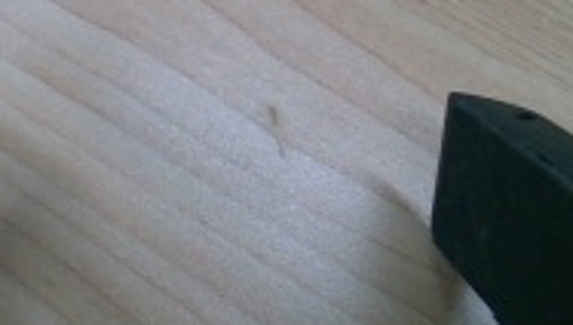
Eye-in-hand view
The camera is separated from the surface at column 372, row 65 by 0.125 meters.
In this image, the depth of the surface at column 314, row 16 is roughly 0.127 meters.
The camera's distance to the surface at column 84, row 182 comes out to 0.105 meters.
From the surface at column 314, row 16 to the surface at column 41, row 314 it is 0.072 meters.
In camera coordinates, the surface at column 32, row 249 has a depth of 0.099 meters.
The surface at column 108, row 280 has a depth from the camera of 0.099 meters.
